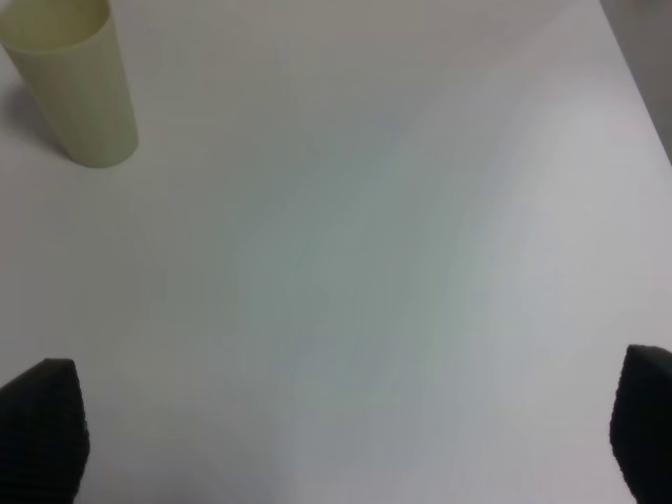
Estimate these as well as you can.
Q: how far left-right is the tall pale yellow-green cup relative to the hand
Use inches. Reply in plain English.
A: Probably 6.9 inches to the left.
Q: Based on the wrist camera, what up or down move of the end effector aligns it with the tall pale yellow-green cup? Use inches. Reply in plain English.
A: The tall pale yellow-green cup is 1.6 inches up.
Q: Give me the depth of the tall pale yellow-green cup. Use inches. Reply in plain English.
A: Approximately 17.0 inches.
